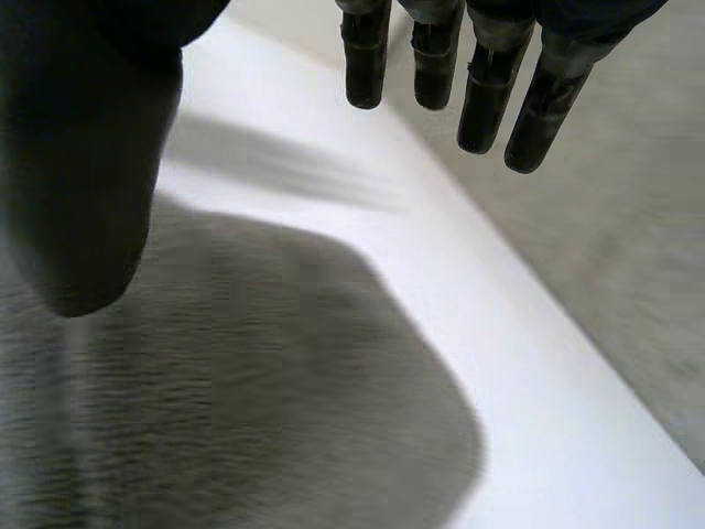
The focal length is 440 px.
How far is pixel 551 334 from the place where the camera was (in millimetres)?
562

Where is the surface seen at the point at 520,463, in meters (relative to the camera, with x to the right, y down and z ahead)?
(0.137, 0.161, 0.343)

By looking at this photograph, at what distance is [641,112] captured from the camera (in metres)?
0.601

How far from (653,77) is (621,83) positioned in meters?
0.038

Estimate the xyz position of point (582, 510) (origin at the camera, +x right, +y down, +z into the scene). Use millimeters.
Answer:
(190, 204, 350)

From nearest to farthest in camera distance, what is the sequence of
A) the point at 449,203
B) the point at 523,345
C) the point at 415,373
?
the point at 415,373 < the point at 523,345 < the point at 449,203

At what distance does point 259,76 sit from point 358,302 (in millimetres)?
398

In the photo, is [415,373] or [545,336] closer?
[415,373]

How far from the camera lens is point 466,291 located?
1.631 feet

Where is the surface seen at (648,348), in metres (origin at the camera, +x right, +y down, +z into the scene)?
(0.409, 0.120, 0.587)

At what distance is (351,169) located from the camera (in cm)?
54.8

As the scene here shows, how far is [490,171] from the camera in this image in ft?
2.483

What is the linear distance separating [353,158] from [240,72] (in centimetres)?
18.4

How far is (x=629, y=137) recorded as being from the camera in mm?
611

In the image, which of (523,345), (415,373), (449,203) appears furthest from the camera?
(449,203)

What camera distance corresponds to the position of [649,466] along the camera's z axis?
0.468m

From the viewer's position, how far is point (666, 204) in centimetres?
57.8

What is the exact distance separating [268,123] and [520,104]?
45.4 centimetres

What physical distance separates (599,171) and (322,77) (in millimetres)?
478

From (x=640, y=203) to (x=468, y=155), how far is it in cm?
28.8

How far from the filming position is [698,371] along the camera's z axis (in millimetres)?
549
